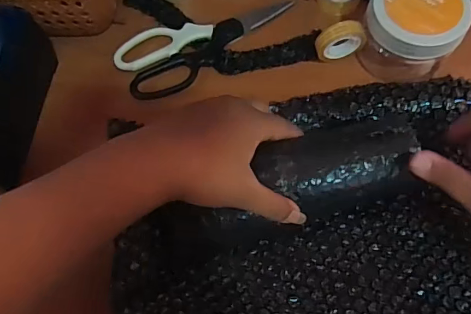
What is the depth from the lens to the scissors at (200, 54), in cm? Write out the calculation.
Edge pixels: (129, 92), (292, 2)
Real size across the line of sight ~ 19.3 cm
Size in pixels = sqrt((292 - 129)**2 + (92 - 2)**2) = 186 px
Focal length ~ 430 px
Distance from the camera = focal length * real size / size in pixels = 430 * 19.3 / 186 = 44.6 cm
